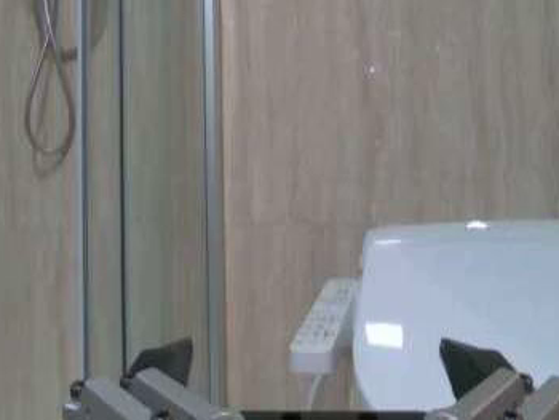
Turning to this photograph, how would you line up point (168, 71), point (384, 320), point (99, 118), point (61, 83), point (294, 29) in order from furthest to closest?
1. point (61, 83)
2. point (294, 29)
3. point (168, 71)
4. point (99, 118)
5. point (384, 320)

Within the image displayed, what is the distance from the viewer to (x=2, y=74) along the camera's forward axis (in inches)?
59.05

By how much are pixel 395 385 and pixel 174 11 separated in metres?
0.846

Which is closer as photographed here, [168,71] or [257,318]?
[168,71]

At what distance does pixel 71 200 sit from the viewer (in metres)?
1.445

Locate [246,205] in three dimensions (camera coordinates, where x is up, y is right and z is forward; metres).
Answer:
(0.010, -0.082, 1.328)

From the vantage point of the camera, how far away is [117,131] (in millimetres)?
962

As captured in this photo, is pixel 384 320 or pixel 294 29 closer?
pixel 384 320

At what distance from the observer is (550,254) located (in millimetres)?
823

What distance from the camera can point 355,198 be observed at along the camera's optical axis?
1262 millimetres

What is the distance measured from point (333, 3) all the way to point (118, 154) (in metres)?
0.608

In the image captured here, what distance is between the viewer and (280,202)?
4.290 feet

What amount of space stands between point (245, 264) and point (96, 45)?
561 millimetres

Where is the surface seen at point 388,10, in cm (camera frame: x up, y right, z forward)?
(36.1, 26.4, 123.8)

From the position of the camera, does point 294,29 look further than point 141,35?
Yes

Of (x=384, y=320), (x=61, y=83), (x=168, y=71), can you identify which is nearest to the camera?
(x=384, y=320)

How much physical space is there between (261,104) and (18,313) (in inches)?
32.57

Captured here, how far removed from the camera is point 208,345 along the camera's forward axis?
1.320 metres

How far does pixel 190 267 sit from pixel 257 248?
0.170 meters

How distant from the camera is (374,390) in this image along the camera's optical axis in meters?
0.640

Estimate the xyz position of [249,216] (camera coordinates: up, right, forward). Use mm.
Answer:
(-11, -74, 1326)

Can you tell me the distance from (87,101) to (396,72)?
70.3 cm

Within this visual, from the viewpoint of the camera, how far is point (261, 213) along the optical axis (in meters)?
1.319
